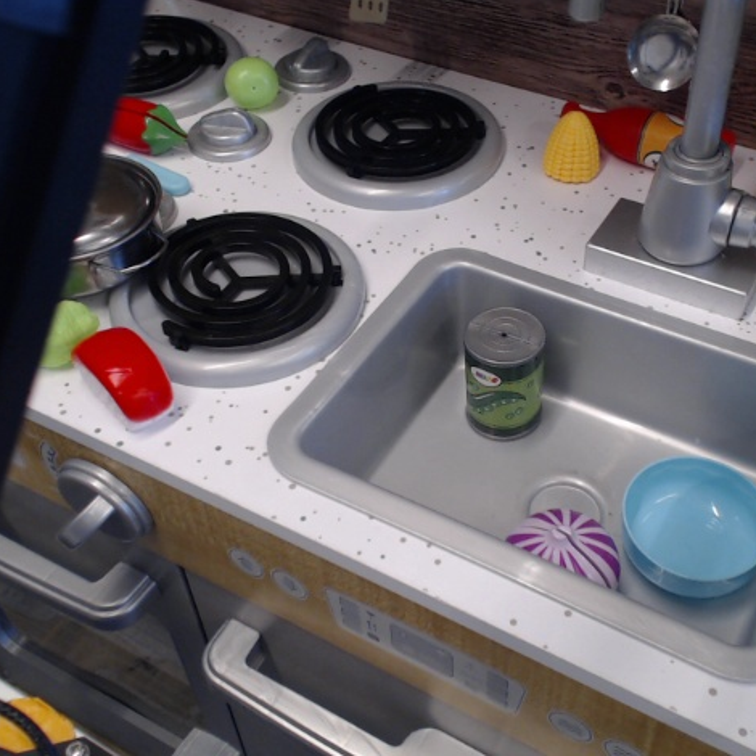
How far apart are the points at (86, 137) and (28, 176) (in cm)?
0.8
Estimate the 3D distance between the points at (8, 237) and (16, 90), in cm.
2.0
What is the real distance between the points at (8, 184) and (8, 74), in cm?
1.4
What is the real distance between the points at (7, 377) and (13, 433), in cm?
1.1
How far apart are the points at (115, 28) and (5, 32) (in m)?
0.01
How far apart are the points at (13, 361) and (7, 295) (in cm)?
1.1
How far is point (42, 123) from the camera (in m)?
0.12
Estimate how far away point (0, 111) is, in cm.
11.3
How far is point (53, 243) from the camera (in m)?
0.13
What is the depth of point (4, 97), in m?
0.11
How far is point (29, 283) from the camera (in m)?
0.13
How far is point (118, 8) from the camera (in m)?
0.11
